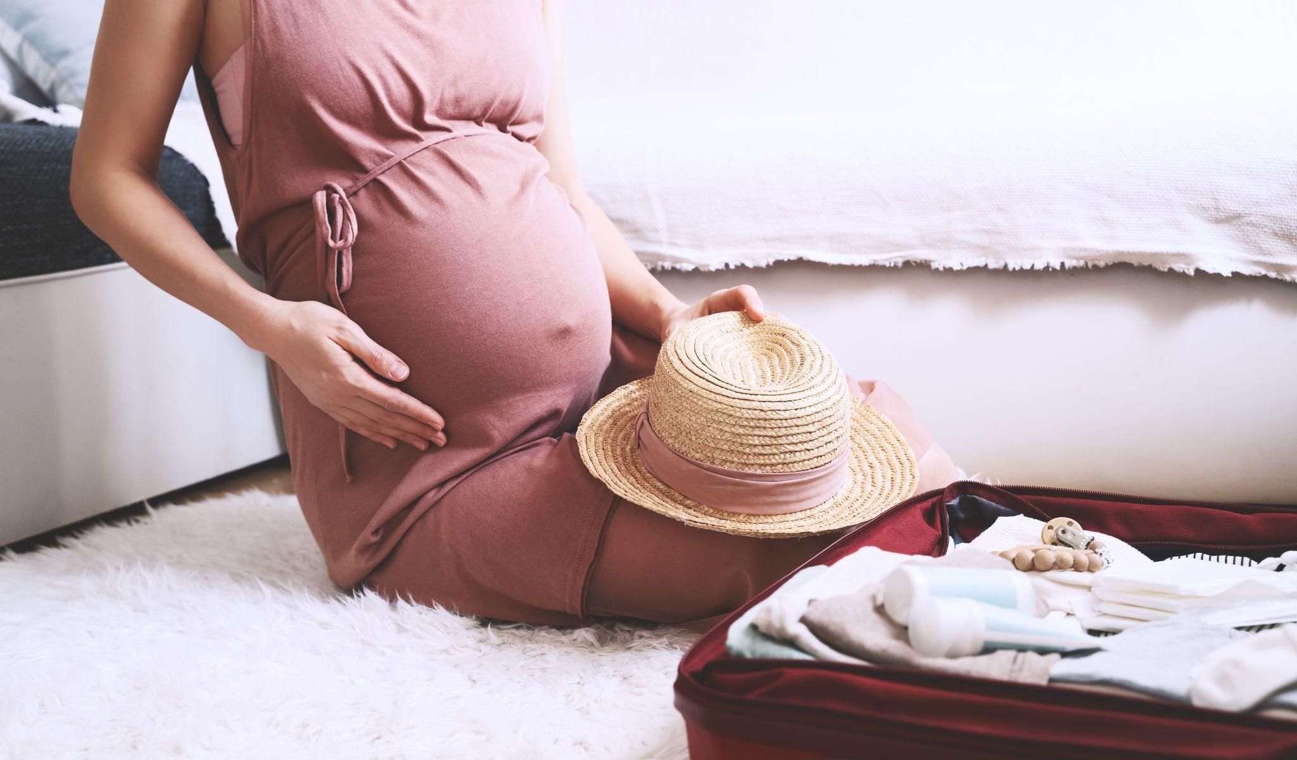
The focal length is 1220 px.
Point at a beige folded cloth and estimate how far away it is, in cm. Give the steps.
Pixel: (893, 639)
Opposite edges: (804, 614), (1056, 658)
Size in pixels = sqrt((1056 - 804)^2 + (658 - 614)^2) = 256 px
Physical size ≈ 18.4 cm
Depth = focal length * physical size / size in pixels = 1220 * 18.4 / 256 = 87.7 cm
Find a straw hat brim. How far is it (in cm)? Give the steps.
Pixel: (846, 507)
Opposite edges: (581, 455), (913, 489)
Size in pixels = sqrt((913 - 581)^2 + (489 - 455)^2) = 334 px
Physical size ≈ 32.6 cm
Depth = focal length * physical size / size in pixels = 1220 * 32.6 / 334 = 119.1 cm
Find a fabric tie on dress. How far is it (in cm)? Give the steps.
Pixel: (335, 259)
Opposite edges: (332, 182), (347, 480)
Size in pixels = sqrt((347 - 332)^2 + (480 - 182)^2) = 298 px
Physical size ≈ 28.4 cm
Depth = focal length * physical size / size in pixels = 1220 * 28.4 / 298 = 116.3 cm
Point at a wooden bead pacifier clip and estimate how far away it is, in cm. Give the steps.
Pixel: (1060, 549)
Opposite edges: (1000, 553), (1106, 549)
Size in pixels = sqrt((1106 - 1000)^2 + (553 - 549)^2) = 106 px
Physical size ≈ 9.2 cm
Depth = focal length * physical size / size in pixels = 1220 * 9.2 / 106 = 105.9 cm
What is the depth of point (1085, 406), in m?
1.53
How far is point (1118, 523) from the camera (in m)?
1.14
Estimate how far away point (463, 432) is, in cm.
121.1
